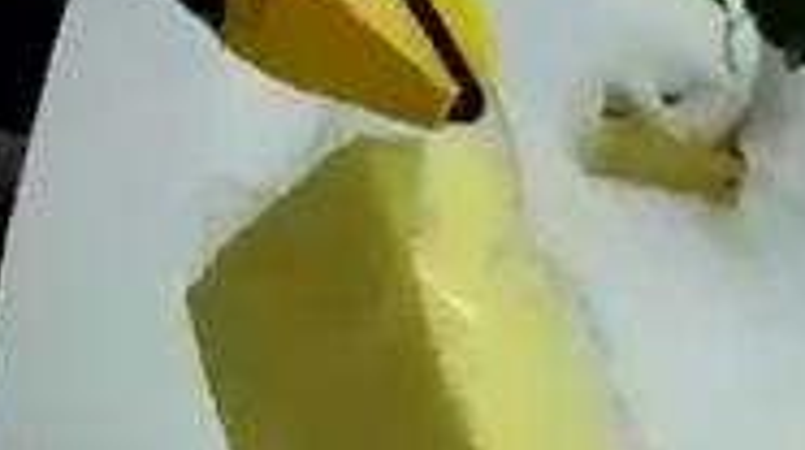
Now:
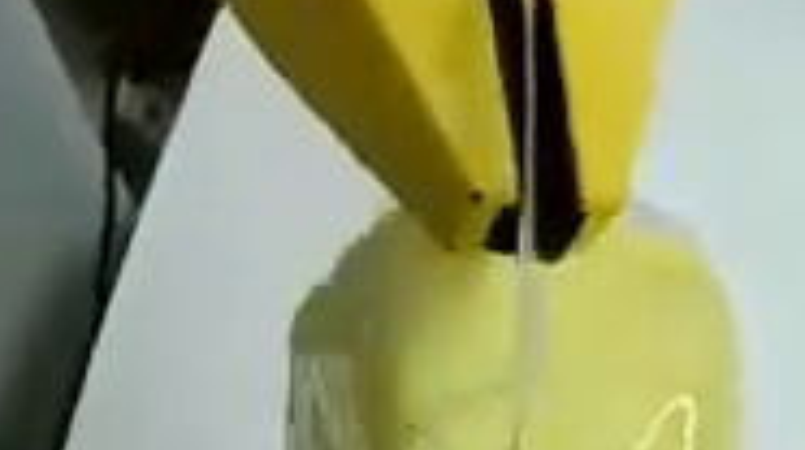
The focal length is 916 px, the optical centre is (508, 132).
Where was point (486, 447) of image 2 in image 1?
moved
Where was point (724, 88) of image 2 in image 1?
hidden
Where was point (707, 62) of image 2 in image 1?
hidden
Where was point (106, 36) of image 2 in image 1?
out of view
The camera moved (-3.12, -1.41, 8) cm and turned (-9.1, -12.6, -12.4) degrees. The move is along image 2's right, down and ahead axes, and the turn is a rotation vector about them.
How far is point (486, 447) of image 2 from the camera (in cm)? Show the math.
Match in image 1: it moved, so can't triangulate
Depth ≈ 7.2 cm
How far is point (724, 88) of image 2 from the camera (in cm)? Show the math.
Match in image 1: hidden, so can't triangulate
Depth ≈ 59.2 cm
